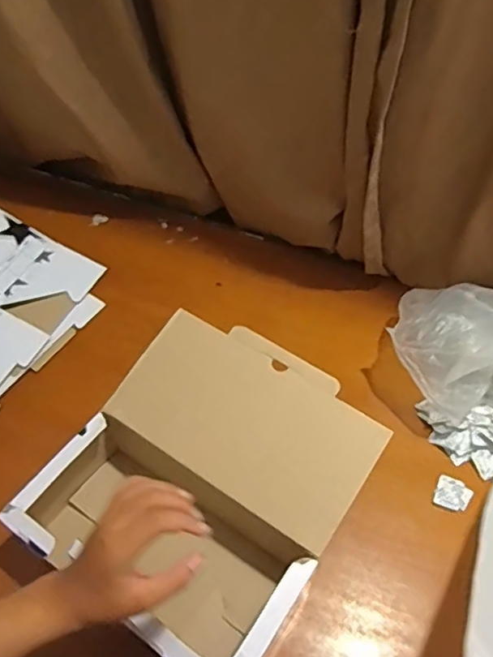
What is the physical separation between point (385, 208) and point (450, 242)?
9.7cm

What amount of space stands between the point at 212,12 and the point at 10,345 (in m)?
0.476

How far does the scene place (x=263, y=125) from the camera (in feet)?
2.455

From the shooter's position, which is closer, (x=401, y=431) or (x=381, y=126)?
(x=381, y=126)

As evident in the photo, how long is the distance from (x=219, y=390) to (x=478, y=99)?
16.25 inches

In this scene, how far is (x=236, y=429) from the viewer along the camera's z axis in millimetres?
620

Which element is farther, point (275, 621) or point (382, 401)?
point (382, 401)

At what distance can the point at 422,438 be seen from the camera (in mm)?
713

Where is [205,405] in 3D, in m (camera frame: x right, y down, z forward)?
(-0.045, 0.084, 0.632)

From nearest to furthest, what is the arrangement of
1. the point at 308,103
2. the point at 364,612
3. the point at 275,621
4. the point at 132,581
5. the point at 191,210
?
the point at 132,581 < the point at 275,621 < the point at 364,612 < the point at 308,103 < the point at 191,210

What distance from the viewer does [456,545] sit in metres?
0.638

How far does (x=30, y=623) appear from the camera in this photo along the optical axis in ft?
1.329

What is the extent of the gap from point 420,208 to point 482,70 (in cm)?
18.7

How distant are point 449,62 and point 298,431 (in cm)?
40.6

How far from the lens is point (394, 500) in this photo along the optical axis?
66.3cm

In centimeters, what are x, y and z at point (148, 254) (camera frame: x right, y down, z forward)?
(-15.2, -11.5, 90.5)

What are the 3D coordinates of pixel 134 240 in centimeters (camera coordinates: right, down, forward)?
(-17.8, -13.9, 92.4)

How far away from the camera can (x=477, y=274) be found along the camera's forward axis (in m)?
0.763

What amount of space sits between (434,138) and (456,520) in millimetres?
438

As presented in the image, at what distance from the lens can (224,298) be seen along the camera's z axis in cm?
86.2

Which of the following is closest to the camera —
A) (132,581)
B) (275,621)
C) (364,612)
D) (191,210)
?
(132,581)

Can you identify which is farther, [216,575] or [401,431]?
[401,431]

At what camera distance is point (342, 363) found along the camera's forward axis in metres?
0.788
